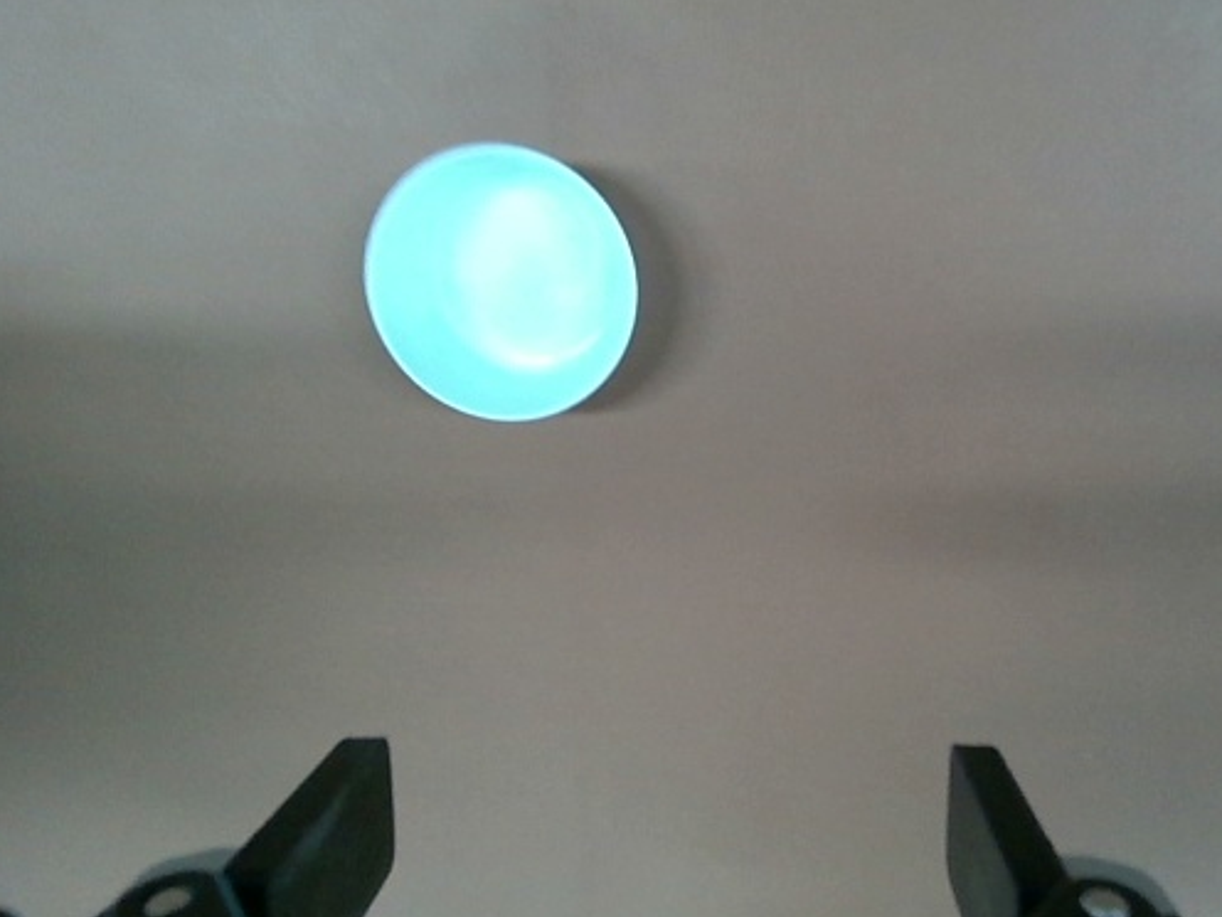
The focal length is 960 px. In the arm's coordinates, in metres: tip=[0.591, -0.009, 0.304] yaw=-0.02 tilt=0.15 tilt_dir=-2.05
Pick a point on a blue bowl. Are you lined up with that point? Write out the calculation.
Blue bowl: at (498, 284)
Going straight down, the gripper lands at: (754, 384)
Offset right in the picture ≈ -0.119 m
Offset up in the picture ≈ 0.051 m
Picture right, in the arm's axes = (cos(yaw), sin(yaw)) = (cos(-0.02), sin(-0.02)) = (1.000, -0.020)
Picture up, in the arm's axes = (-sin(yaw), cos(yaw)) = (0.020, 1.000)
Move = offset right × picture right + offset up × picture up = -0.119 × (1.000, -0.020) + 0.051 × (0.020, 1.000) = (-0.118, 0.053) m
New position = tip + move = (0.591, -0.009) + (-0.118, 0.053) = (0.473, 0.044) m
Distance to move = √((-0.118)² + 0.053²) = 0.129 m
Lined up (within 0.02 m)? 0.129 ≥ 0.02, so no
